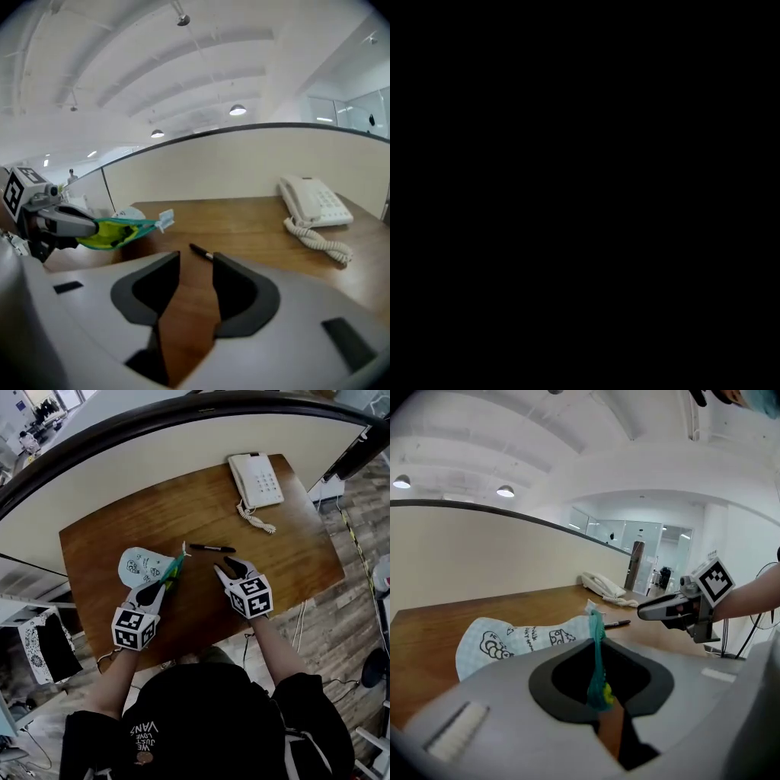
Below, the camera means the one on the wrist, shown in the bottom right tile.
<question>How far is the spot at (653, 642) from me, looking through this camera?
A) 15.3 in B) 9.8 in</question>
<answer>B)</answer>
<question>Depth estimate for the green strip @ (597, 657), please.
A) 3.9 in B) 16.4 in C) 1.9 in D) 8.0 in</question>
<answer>A)</answer>
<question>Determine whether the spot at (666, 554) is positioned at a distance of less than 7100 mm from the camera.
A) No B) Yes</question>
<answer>B)</answer>
